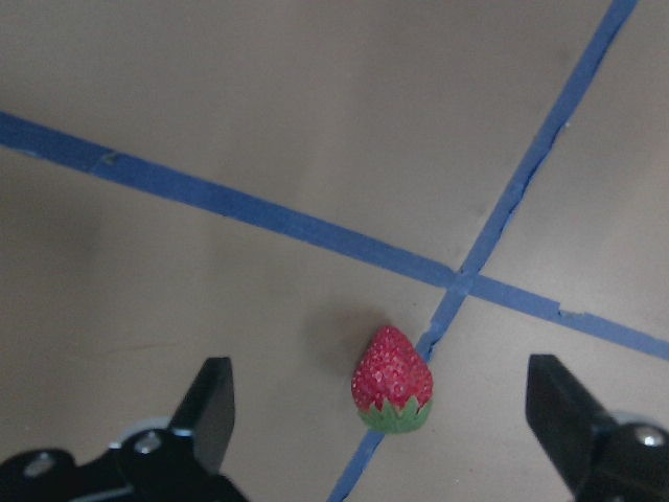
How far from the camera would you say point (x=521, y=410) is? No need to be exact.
24 cm
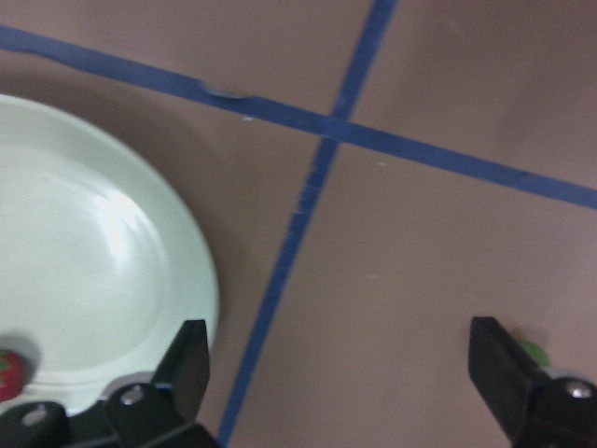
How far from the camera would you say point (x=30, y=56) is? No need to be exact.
18 cm
